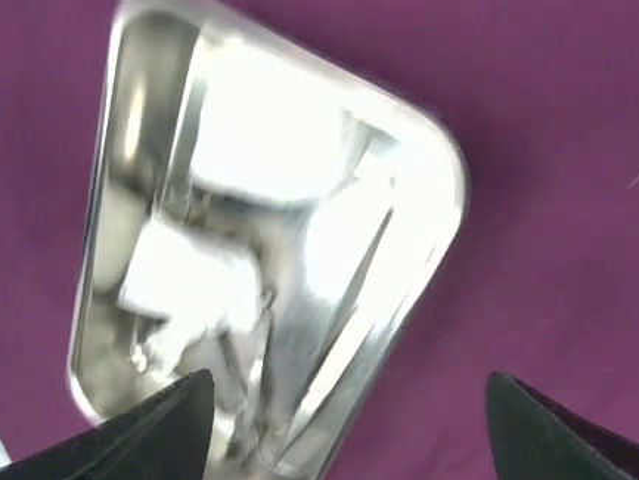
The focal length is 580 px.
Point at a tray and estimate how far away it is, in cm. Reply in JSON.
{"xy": [440, 176], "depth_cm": 23.8}
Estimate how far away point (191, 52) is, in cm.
26.3
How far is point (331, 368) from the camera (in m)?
0.30
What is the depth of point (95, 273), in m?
0.32
